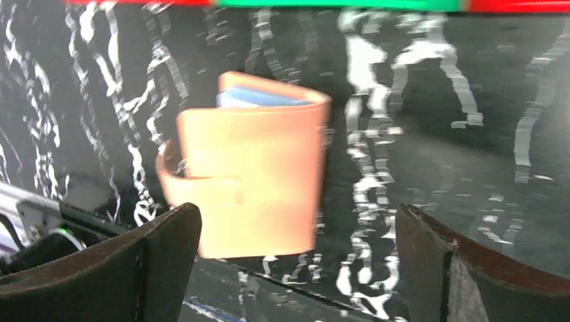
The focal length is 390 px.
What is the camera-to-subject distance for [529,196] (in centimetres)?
19.2

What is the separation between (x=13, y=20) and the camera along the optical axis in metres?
0.344

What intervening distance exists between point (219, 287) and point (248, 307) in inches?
1.28

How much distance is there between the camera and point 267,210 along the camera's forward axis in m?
0.241

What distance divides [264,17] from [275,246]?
14.3 centimetres

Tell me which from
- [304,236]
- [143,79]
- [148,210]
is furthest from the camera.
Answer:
[148,210]

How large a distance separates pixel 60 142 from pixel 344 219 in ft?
0.953

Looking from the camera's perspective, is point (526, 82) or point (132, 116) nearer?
point (526, 82)

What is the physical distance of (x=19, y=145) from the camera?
426 millimetres

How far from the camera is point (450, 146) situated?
0.203m

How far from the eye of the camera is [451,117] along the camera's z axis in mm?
197

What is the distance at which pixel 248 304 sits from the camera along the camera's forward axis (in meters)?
0.347

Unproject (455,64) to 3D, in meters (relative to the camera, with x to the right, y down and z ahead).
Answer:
(0.085, -0.048, 0.186)

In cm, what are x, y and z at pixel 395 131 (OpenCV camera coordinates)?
(6.3, -1.7, 21.5)

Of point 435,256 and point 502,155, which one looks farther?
point 502,155

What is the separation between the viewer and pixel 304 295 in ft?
1.009

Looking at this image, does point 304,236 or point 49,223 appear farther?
point 49,223

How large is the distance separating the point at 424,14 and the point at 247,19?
0.104 meters

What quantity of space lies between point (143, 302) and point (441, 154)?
0.166 metres

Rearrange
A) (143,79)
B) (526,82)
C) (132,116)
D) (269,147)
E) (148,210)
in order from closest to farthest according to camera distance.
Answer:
(526,82) → (269,147) → (143,79) → (132,116) → (148,210)

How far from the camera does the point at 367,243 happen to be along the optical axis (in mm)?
255

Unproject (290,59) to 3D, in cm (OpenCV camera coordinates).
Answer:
(0.4, -6.0, 23.0)

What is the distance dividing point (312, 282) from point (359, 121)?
0.138 meters
